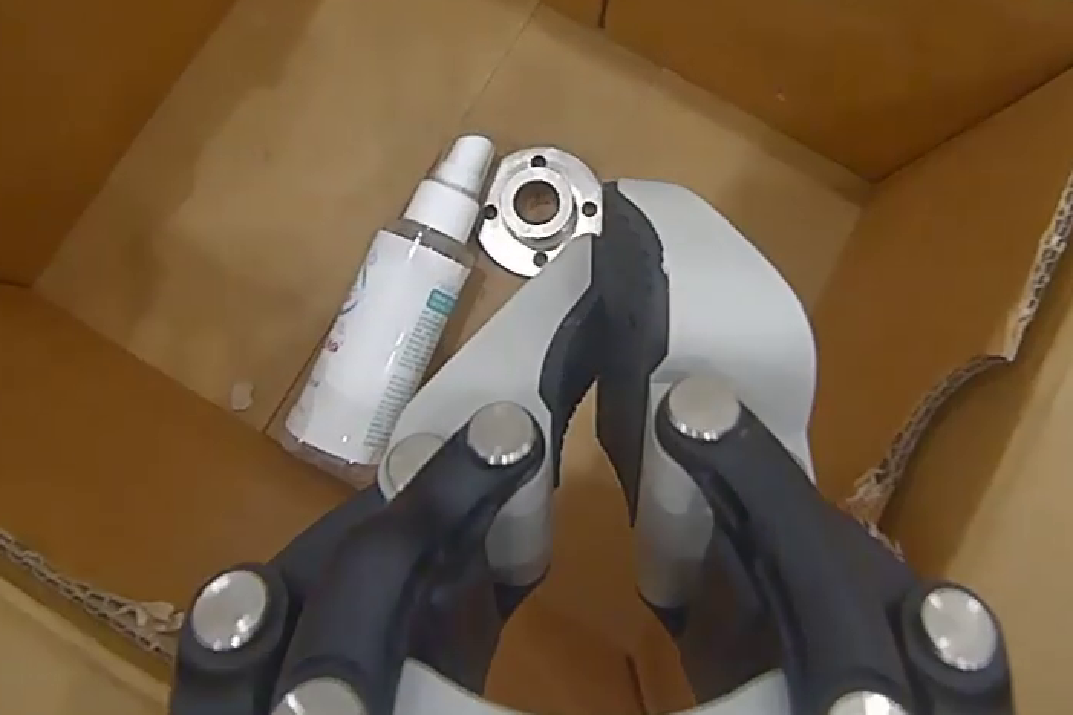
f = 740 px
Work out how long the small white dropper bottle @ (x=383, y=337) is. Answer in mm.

~135 mm

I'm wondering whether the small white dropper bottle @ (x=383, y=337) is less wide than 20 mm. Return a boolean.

false

